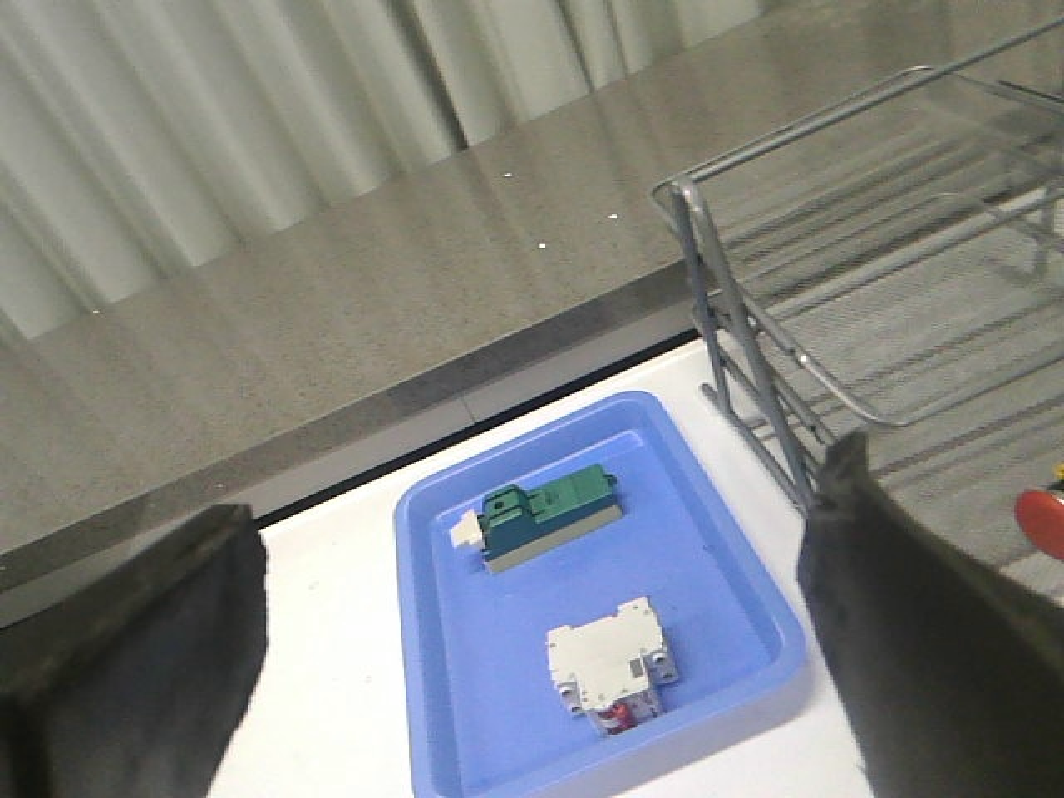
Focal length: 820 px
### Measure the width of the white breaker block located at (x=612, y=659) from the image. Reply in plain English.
0.072 meters

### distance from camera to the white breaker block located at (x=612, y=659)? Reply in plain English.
Close to 0.503 meters.

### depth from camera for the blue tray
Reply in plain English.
Looks like 0.577 meters.

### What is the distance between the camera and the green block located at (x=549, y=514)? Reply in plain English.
Roughly 0.630 meters.

